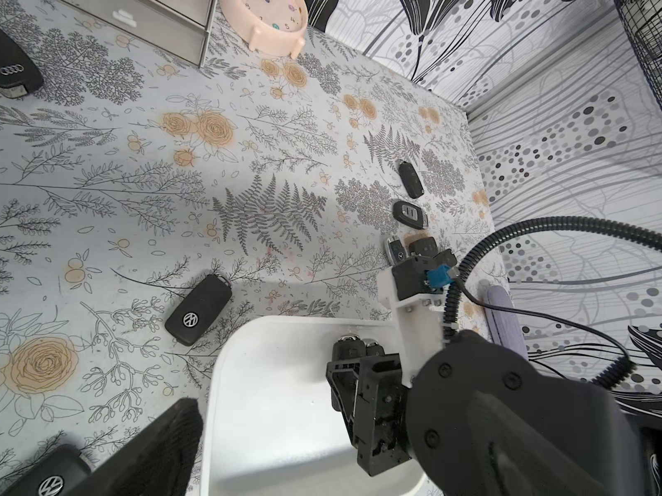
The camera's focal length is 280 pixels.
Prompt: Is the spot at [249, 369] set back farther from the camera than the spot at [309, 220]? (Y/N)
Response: N

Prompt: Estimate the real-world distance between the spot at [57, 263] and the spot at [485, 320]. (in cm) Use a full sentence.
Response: The straight-line distance between the spot at [57, 263] and the spot at [485, 320] is 63.3 cm.

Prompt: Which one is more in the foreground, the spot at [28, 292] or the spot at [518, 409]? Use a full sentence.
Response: Comparing the spot at [28, 292] and the spot at [518, 409], the smaller distance from the camera belongs to the spot at [518, 409].

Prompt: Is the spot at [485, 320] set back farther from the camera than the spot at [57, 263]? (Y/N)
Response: Y

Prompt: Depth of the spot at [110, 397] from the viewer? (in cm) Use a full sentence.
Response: Measured from the camera, the spot at [110, 397] is 22.8 cm away.

